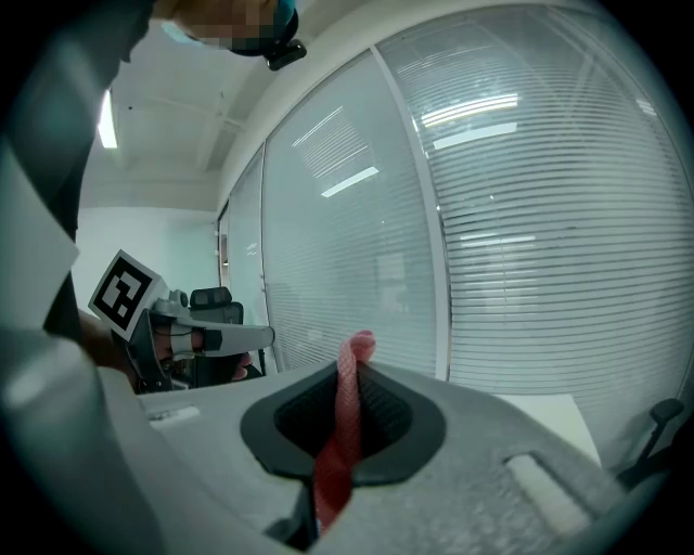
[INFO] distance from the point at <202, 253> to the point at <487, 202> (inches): 126.7
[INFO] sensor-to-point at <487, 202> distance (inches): 13.3
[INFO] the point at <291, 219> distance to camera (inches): 33.9
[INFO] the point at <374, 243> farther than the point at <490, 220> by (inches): 8.7
